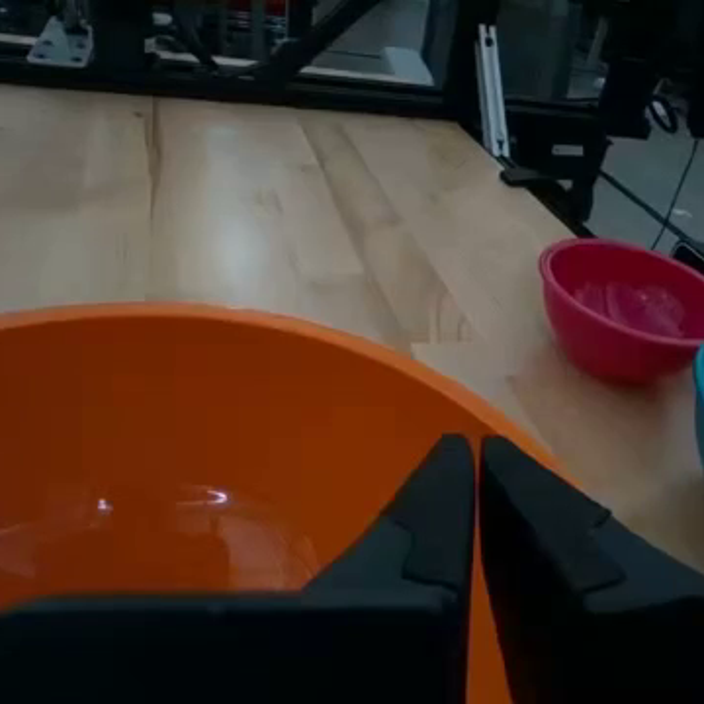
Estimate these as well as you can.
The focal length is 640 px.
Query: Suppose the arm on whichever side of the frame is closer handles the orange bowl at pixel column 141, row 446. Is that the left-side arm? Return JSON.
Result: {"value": "yes"}
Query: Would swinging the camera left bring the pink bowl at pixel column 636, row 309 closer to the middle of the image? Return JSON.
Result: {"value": "no"}
